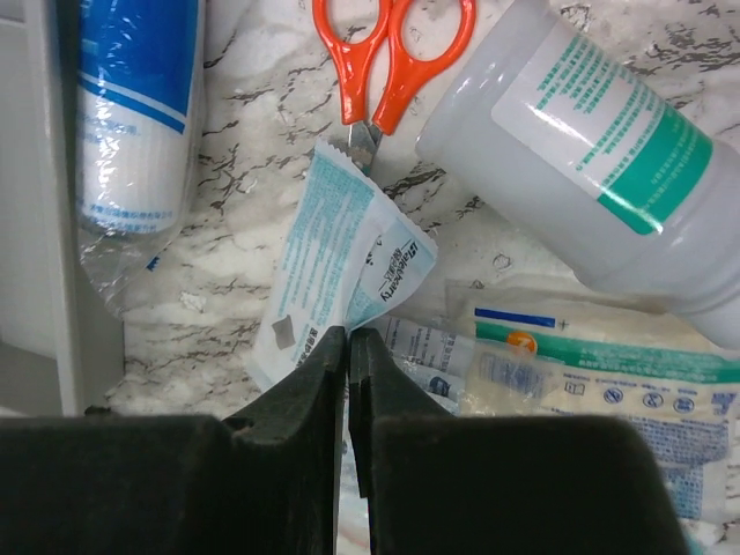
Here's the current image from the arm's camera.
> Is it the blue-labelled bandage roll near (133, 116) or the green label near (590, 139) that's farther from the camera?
The blue-labelled bandage roll
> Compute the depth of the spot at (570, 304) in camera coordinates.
14.4 centimetres
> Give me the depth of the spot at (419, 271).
12.2 centimetres
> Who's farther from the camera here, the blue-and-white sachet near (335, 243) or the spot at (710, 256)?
The blue-and-white sachet near (335, 243)
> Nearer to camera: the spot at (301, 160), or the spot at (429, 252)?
The spot at (429, 252)
